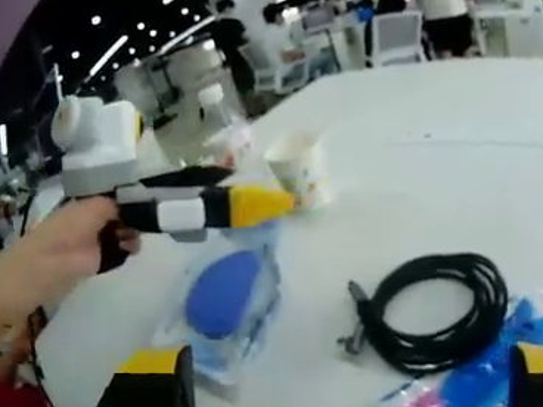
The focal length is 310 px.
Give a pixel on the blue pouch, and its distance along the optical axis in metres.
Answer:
(225, 304), 0.290 metres

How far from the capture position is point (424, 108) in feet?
1.690

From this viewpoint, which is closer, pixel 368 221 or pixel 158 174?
pixel 158 174

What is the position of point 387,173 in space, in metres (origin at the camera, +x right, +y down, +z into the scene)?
(0.147, -0.040, 0.379)

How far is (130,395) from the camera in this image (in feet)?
0.242

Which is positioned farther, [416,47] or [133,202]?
[416,47]

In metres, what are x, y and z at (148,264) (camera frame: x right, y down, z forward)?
(-0.189, 0.088, 0.440)

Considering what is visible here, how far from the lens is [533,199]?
23.1 cm

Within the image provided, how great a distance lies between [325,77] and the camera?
1.075m

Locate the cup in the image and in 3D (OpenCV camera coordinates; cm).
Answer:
[295,170], at (2.6, -3.6, 34.3)

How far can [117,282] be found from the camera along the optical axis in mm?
438

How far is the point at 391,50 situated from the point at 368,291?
2348 millimetres

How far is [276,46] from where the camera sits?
8.784ft

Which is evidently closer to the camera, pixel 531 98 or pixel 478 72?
pixel 531 98

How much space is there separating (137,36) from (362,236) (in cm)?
559.3

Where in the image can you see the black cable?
(438, 308)

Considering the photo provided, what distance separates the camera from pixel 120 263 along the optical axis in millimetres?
257

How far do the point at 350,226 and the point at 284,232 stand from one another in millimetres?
80

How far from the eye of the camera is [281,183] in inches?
14.38

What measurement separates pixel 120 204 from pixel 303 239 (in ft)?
0.654
